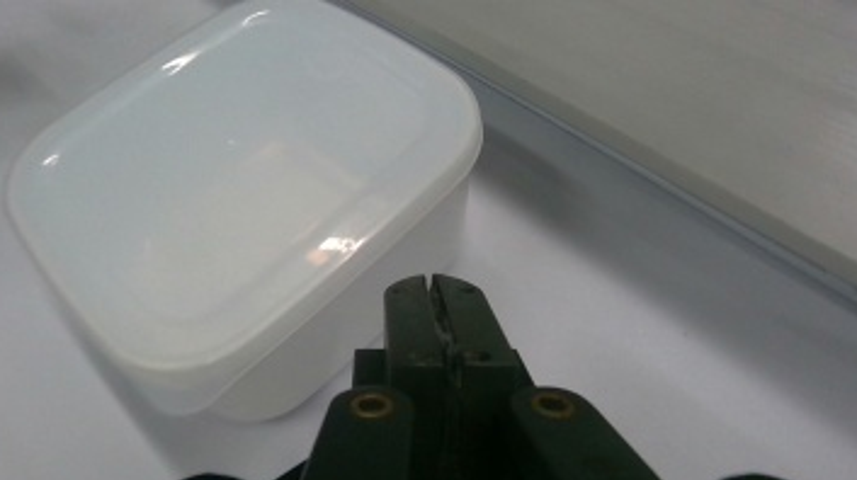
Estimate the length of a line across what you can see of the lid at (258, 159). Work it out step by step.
True size ≈ 12.2 cm
Edges: (74, 309), (400, 44)
Size in the image = √((400 − 74)² + (309 − 44)²) = 420 px
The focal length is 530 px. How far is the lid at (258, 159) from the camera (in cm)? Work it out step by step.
Depth = focal length × true size ÷ size in the image = 530 × 12.2 ÷ 420 = 15.4 cm
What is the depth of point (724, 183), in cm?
18.8
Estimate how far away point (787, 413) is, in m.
0.164
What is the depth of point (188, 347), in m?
0.124
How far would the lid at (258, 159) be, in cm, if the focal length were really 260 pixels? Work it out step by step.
Depth = focal length × true size ÷ size in the image = 260 × 12.2 ÷ 420 = 7.6 cm
